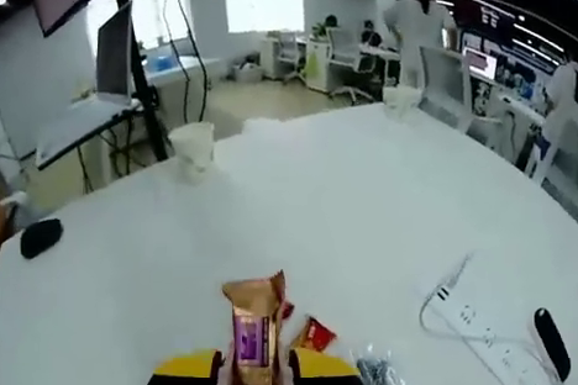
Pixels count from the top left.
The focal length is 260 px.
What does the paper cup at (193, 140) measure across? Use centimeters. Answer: 6.1 centimeters
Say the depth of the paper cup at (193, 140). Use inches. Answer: 14.8 inches
